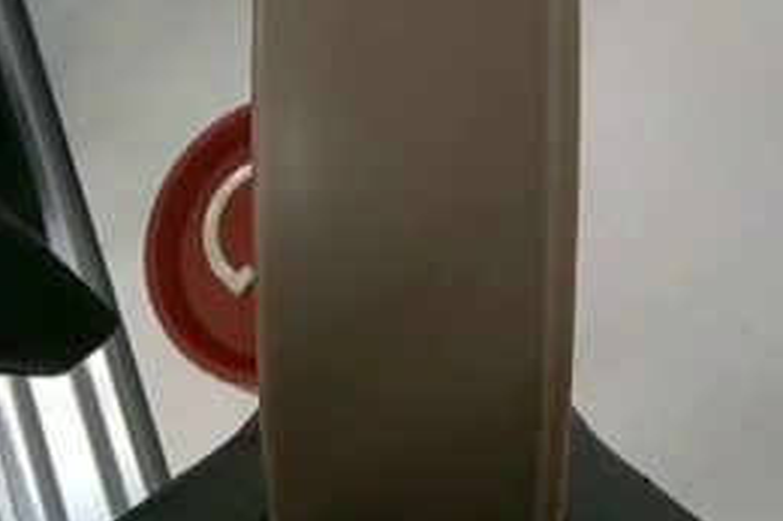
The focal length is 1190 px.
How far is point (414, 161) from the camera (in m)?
0.070
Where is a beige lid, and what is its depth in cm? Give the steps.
Pixel: (414, 61)
Edges: (254, 73), (576, 73)
Size in pixels = 576 - 254 = 322 px
Real size: about 1.9 cm
Distance = focal length * real size / size in pixels = 1190 * 1.9 / 322 = 7.0 cm
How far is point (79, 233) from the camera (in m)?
0.549
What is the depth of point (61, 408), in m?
0.523
